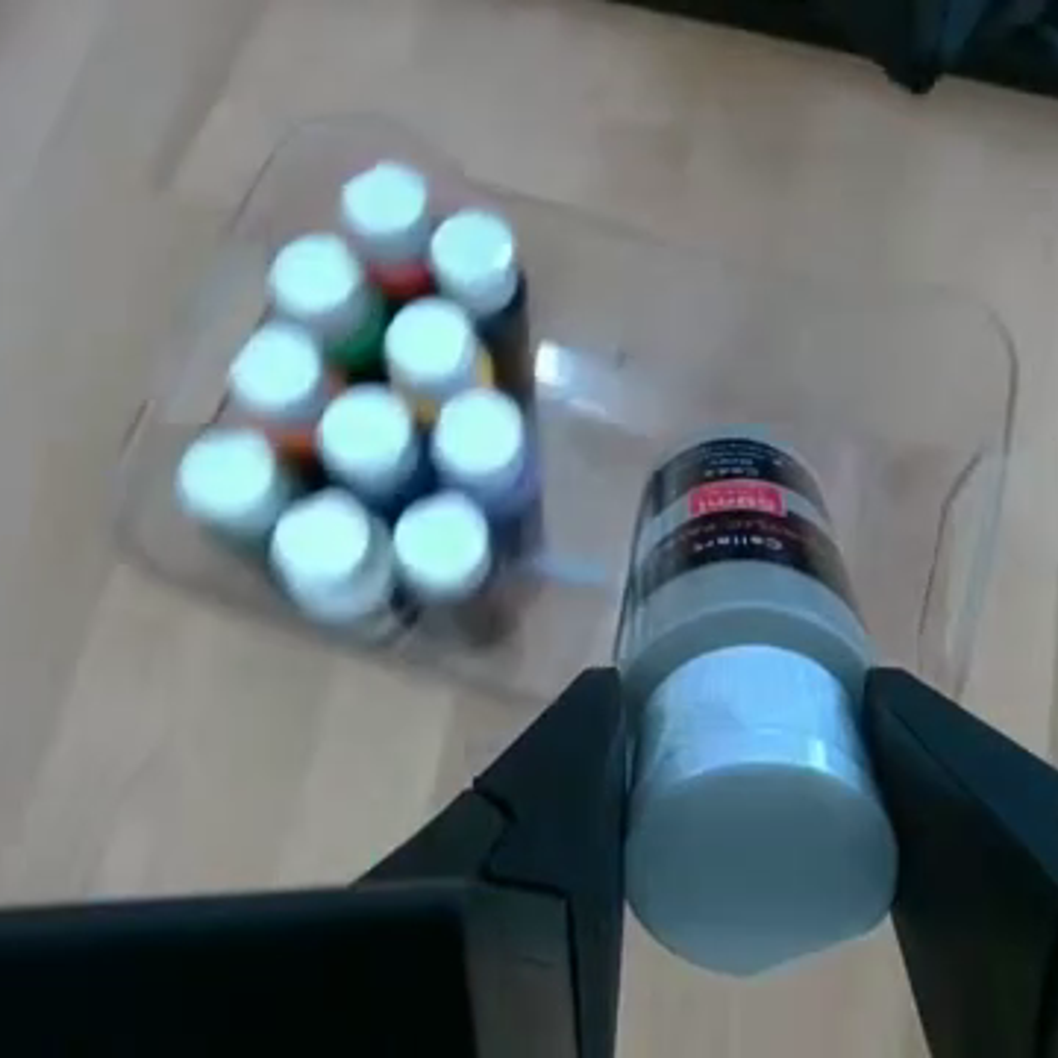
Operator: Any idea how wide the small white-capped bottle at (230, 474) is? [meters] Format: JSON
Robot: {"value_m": 0.032}
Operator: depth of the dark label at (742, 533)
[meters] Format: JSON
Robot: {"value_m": 0.125}
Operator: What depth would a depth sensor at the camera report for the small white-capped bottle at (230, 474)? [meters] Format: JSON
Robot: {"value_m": 0.274}
